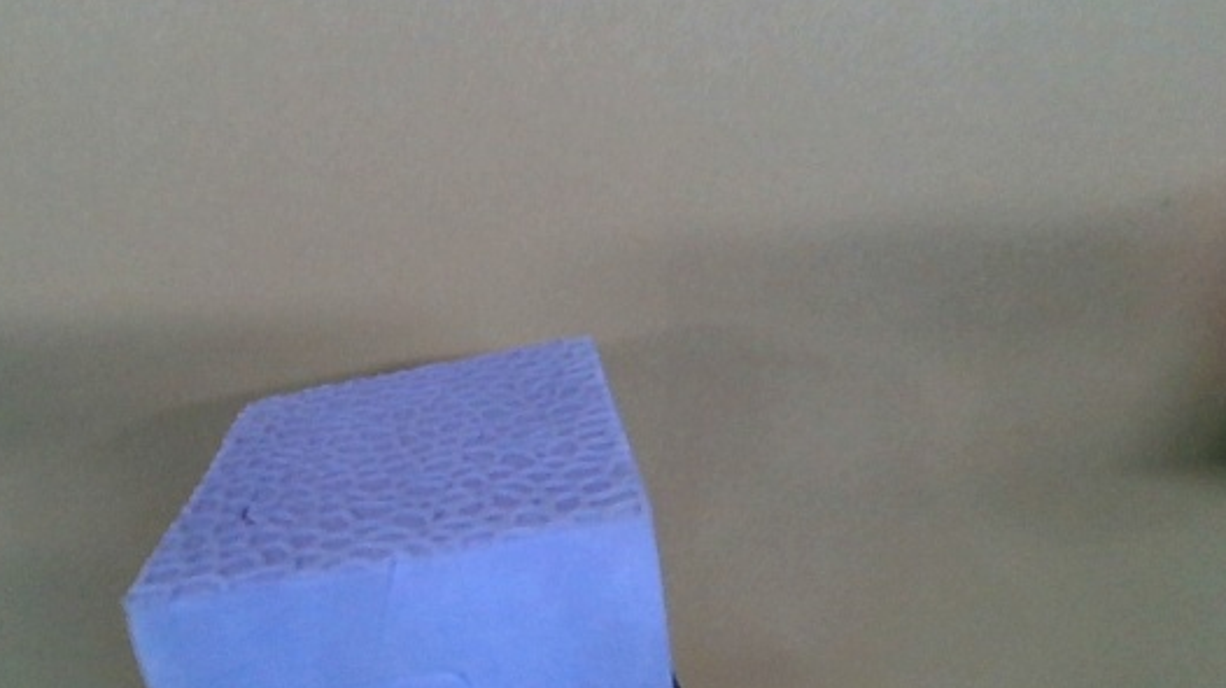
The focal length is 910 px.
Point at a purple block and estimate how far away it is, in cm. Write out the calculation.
Location: (399, 619)
Edge pixels: (146, 676), (657, 580)
Size in pixels = √((657 − 146)² + (676 − 580)²) = 520 px
Real size ≈ 6.0 cm
Distance from the camera = focal length × real size ÷ size in pixels = 910 × 6.0 ÷ 520 = 10.5 cm
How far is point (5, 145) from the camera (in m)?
0.176
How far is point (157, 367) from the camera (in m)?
0.190
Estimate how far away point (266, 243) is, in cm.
18.2
